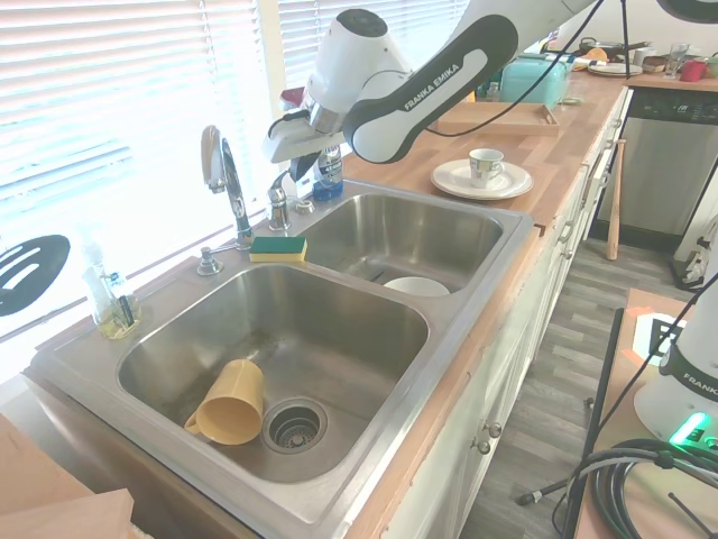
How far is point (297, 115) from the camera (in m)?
0.700
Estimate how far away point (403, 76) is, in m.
0.635
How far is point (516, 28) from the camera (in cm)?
49.9
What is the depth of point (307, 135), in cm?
74.4
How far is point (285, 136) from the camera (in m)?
0.704
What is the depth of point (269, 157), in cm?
73.5
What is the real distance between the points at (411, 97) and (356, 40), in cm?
12.0
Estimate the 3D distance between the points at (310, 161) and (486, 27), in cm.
41.9
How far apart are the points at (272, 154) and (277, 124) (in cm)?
5.6
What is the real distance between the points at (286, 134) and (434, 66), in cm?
26.8
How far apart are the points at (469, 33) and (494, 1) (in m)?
0.040
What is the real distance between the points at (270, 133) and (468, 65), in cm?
32.3
